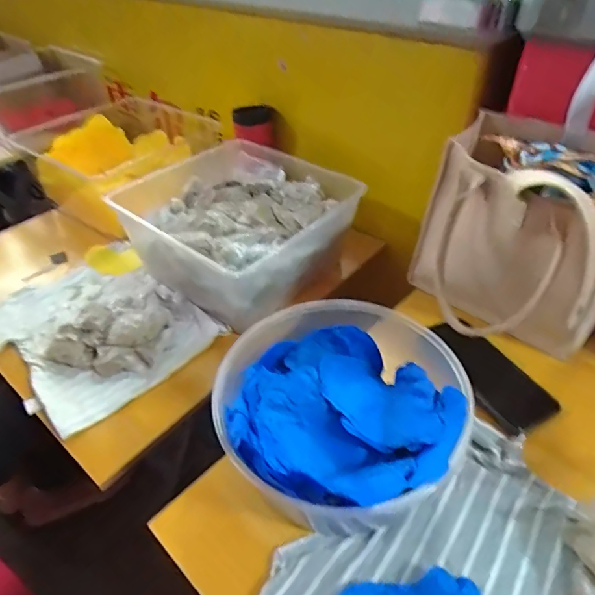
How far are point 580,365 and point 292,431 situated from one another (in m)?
0.377

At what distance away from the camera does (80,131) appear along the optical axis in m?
0.966

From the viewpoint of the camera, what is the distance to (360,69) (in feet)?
2.807

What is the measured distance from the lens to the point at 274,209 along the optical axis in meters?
0.766

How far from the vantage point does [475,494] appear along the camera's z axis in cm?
43.1

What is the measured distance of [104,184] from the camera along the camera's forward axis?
803 mm

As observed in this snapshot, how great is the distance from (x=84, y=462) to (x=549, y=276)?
22.12 inches

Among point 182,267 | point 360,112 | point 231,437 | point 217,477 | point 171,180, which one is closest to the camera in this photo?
point 231,437

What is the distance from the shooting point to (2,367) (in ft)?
2.092

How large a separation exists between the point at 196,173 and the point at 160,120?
44.1 centimetres

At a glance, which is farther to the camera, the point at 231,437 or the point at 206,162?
the point at 206,162

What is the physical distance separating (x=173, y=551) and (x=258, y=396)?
169 millimetres

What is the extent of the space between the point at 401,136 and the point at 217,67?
851 mm

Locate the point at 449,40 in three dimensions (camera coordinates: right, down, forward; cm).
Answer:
(20.4, -34.5, 60.5)

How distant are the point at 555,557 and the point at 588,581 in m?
0.035

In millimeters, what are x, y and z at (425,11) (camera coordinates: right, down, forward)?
(168, -375, 591)

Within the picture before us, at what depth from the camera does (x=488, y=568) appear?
38.4 centimetres

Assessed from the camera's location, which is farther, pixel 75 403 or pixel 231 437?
pixel 75 403

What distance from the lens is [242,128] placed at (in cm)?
88.2

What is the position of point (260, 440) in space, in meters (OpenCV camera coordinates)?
(-0.033, 0.127, 0.400)

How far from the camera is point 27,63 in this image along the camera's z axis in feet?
4.445

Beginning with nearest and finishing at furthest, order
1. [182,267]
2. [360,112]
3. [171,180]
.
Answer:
[182,267] < [171,180] < [360,112]

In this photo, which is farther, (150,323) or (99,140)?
(99,140)
